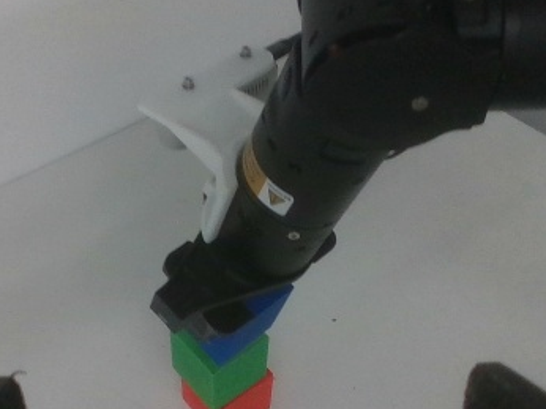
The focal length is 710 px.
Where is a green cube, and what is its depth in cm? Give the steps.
Location: (218, 382)
Edges: (176, 370), (264, 374)
Size in pixels = sqrt((264 - 176)**2 + (374 - 370)**2) = 88 px
Physical size ~ 6.5 cm
Distance = focal length * physical size / size in pixels = 710 * 6.5 / 88 = 52.4 cm
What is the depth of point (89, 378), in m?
0.59
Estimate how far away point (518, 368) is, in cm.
59.8
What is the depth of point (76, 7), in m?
0.70
